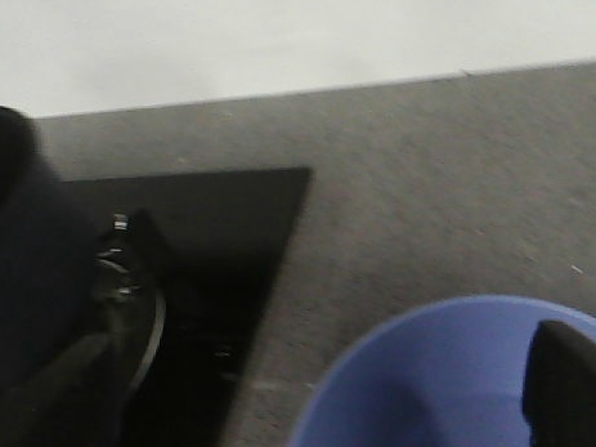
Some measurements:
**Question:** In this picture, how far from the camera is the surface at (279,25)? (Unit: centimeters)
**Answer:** About 50.3 centimeters from the camera.

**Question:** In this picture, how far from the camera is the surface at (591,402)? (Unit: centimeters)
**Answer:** About 9.1 centimeters from the camera.

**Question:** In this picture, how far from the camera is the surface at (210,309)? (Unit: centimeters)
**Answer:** About 40.4 centimeters from the camera.

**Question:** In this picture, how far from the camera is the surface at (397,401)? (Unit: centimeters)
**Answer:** About 29.5 centimeters from the camera.

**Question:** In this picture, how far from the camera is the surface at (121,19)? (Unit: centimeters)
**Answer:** About 52.8 centimeters from the camera.

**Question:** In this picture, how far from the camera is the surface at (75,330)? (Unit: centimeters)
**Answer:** About 36.8 centimeters from the camera.

